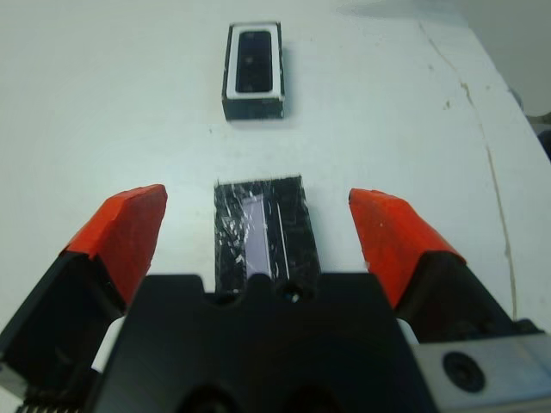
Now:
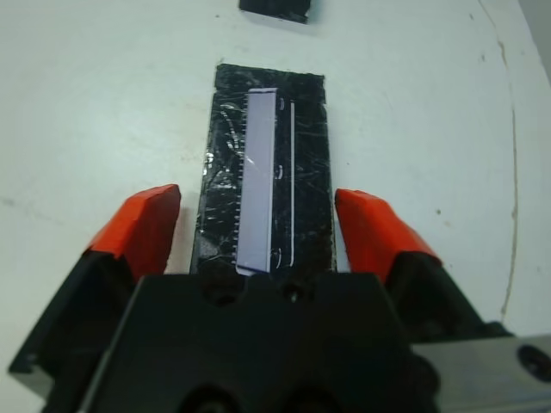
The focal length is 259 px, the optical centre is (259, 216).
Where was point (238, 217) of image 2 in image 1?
hidden
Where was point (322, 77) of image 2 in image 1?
[299, 177]
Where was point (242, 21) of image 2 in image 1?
[230, 131]
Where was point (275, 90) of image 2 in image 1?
[262, 195]
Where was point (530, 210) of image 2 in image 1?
[521, 244]
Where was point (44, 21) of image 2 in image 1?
[77, 164]
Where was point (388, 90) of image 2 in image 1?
[362, 161]
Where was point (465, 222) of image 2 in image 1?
hidden
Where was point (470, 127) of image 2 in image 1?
[445, 177]
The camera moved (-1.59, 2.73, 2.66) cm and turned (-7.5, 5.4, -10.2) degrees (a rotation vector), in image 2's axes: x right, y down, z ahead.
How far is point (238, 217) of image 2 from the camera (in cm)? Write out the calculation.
Match in image 1: hidden, so can't triangulate
Estimated depth ~ 10.4 cm
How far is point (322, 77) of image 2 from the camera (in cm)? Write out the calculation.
Match in image 1: (299, 177)
Lens distortion: small
Without the rotation = (299, 177) rotated by (7.5, -5.4, 10.2) degrees = (285, 148)
Shift in y = 148 - 77 = 71 px
Pixels from centre = 148 - 216 = -68 px
Depth = (focal length * move down - pixels from centre * move ahead) / shift = (259 * 2.73 - (-68) * 2.66) / 71 = (707.07 - (-180.88)) / 71 = 887.95 / 71 = 12.5 cm
